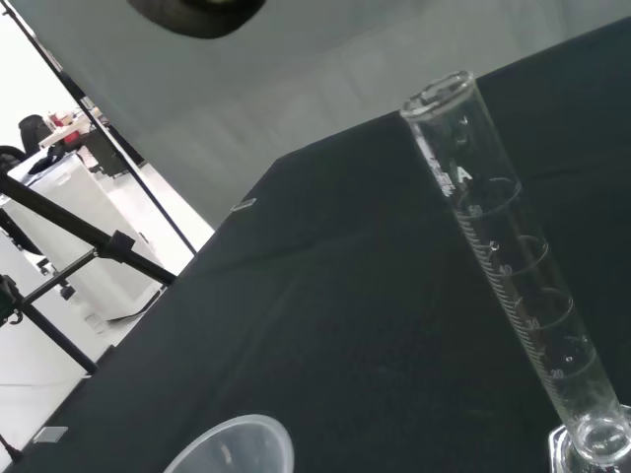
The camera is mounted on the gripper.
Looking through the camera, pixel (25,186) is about 0.784 m away.
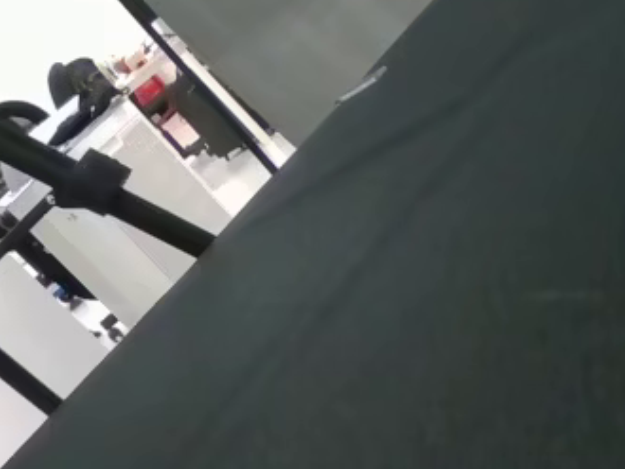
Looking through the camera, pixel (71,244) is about 3.144 m away.
